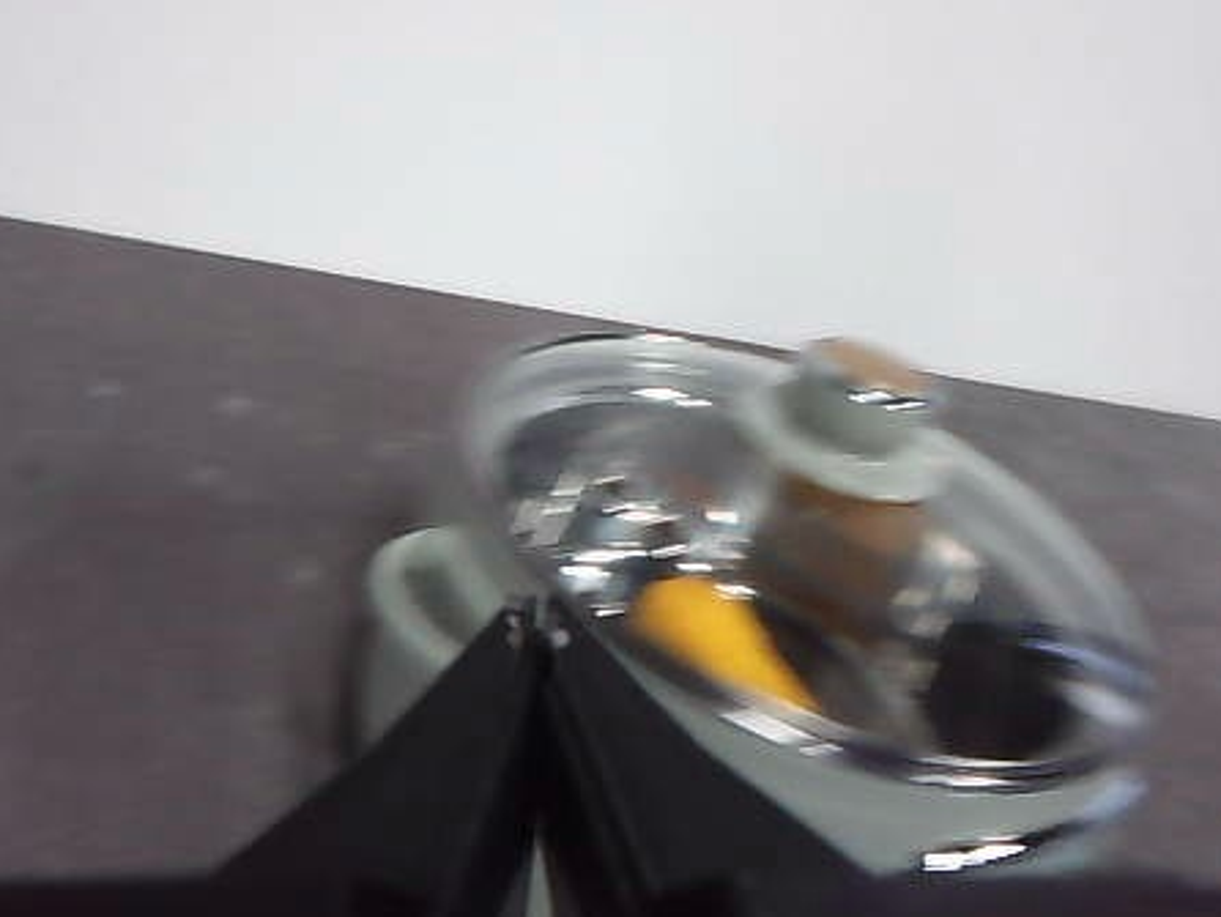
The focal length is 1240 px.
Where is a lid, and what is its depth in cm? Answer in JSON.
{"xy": [693, 551], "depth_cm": 50.5}
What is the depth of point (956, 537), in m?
0.489
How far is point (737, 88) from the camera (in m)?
0.860
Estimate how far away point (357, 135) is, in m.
0.807
